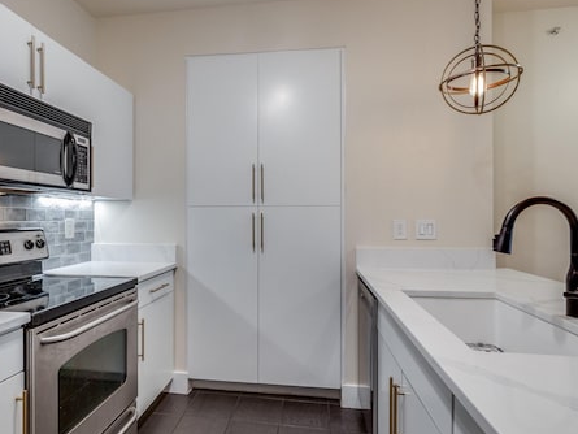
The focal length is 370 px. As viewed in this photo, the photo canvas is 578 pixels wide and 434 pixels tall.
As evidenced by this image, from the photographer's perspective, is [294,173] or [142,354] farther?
[294,173]

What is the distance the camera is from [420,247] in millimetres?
2374

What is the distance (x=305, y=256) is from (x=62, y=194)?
148cm

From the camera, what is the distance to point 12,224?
1.77 metres

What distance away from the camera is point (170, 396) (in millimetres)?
2393

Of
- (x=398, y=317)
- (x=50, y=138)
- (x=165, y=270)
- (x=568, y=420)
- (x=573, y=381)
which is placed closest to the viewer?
(x=568, y=420)

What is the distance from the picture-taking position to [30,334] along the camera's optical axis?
1.15 m

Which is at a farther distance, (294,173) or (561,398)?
(294,173)

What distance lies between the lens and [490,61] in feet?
8.30

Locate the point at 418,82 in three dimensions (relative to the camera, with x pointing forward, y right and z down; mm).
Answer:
(2375, 800, -841)

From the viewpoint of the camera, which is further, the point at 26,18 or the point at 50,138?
the point at 26,18

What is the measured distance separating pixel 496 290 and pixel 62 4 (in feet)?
9.54

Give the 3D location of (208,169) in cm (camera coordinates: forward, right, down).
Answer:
(245, -55, -32)

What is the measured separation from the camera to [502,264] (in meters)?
2.60

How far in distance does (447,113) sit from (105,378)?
7.83ft

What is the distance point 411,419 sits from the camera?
122 cm

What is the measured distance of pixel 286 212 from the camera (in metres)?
2.41

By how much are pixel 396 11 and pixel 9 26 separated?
213cm

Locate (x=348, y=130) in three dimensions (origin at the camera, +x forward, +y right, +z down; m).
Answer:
(2.39, 0.37, -0.55)

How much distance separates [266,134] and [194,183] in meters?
0.59

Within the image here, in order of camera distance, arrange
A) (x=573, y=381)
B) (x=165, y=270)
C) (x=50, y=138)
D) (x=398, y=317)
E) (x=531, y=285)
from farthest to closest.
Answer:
1. (x=165, y=270)
2. (x=531, y=285)
3. (x=50, y=138)
4. (x=398, y=317)
5. (x=573, y=381)

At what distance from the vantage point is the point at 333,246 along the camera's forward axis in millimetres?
2402

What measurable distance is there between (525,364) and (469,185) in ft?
5.54
